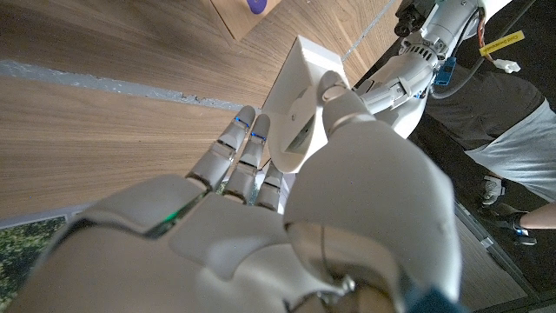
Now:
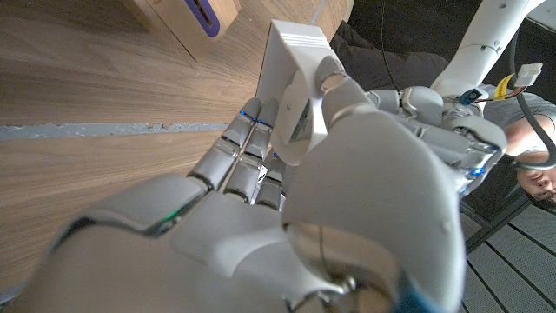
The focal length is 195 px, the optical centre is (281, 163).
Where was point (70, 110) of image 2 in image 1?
[110, 66]
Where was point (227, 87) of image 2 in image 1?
[268, 71]
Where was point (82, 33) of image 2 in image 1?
out of view
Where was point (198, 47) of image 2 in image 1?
[239, 23]
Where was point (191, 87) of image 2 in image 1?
[231, 64]
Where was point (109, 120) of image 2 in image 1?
[145, 82]
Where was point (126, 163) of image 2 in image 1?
[156, 126]
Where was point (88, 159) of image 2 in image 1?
[121, 115]
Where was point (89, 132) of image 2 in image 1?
[125, 90]
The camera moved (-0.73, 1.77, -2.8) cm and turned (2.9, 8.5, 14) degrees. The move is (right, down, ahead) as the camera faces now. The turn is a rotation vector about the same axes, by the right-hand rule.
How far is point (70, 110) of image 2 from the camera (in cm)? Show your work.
In image 1: (110, 66)
Lens distortion: small, but non-square pixels can throw off triangulation
Estimated depth: about 23.4 cm
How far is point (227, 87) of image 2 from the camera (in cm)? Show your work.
In image 1: (268, 71)
Lens distortion: small, but non-square pixels can throw off triangulation
Estimated depth: about 43.7 cm
